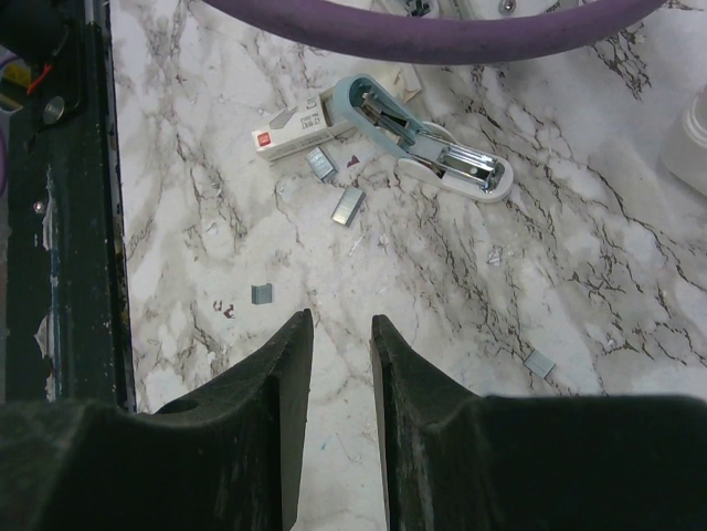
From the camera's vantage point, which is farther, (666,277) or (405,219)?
(405,219)

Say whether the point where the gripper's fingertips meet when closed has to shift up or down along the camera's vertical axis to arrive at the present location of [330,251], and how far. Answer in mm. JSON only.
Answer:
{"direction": "up", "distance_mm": 31}

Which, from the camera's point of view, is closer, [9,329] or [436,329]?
[436,329]

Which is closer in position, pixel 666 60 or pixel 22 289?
pixel 666 60

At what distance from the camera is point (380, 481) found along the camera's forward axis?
0.801ft

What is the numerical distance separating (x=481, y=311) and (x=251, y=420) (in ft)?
0.640

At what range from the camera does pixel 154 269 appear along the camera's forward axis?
343mm

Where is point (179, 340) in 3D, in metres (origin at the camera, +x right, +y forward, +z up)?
(-0.131, 0.319, -0.053)

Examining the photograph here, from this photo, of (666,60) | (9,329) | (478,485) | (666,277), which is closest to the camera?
(478,485)

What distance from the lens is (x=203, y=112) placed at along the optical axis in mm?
361

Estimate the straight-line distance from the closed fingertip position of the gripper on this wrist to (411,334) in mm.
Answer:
115

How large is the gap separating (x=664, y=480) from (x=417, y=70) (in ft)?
0.997

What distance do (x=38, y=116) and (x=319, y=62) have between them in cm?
32.0

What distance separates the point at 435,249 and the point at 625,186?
0.107 meters

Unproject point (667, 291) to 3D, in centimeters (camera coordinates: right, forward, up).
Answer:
(15.5, 21.3, -1.1)

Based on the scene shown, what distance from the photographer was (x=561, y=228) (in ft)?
0.779

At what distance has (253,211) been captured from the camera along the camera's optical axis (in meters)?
0.319

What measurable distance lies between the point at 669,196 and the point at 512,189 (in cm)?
7.8

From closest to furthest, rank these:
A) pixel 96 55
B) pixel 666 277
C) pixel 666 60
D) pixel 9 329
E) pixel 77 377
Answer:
pixel 666 277, pixel 666 60, pixel 77 377, pixel 9 329, pixel 96 55

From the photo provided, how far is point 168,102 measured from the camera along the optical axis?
0.380m

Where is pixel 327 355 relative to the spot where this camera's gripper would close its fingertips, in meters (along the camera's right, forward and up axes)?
(-0.013, 0.123, -0.035)

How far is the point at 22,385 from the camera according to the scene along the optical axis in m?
0.366

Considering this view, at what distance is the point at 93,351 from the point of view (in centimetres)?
34.7

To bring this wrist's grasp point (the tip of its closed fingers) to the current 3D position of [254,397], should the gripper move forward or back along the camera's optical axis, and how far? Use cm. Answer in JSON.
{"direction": "back", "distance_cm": 7.0}

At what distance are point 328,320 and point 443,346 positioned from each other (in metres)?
0.075

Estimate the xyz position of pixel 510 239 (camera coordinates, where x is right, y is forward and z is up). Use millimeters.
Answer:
(88, 246, 17)

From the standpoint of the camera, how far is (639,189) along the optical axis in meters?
0.227
